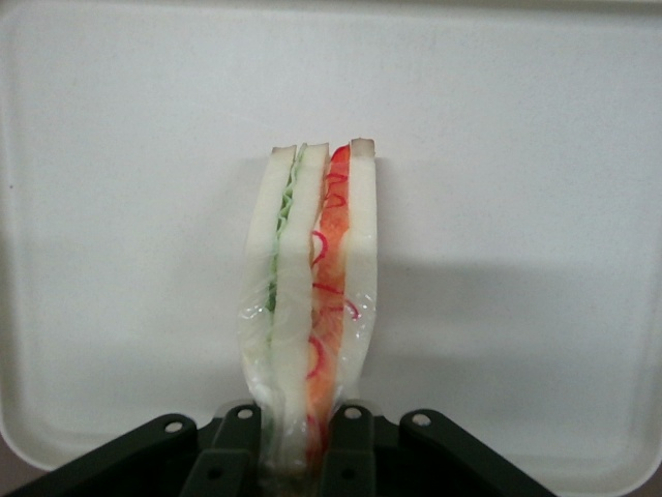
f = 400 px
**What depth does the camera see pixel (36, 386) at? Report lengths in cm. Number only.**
23.3

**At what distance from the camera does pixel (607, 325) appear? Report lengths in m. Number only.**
0.221

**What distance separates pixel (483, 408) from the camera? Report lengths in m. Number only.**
0.231

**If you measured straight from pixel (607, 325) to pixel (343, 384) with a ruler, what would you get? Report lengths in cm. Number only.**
17.1

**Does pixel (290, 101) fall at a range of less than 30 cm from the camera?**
yes

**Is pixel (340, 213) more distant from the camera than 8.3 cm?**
yes

